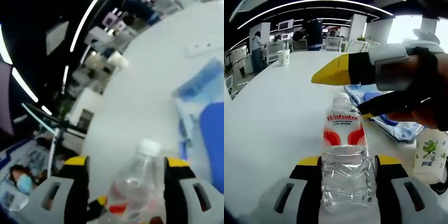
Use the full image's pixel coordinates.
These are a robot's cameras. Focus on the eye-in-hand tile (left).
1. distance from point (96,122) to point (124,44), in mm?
~2531 mm
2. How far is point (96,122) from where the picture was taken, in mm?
~416 mm
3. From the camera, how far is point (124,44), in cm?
~215.9 cm
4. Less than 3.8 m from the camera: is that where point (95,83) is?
yes
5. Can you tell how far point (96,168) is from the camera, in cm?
~25.8 cm
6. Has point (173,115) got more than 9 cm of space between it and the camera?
yes
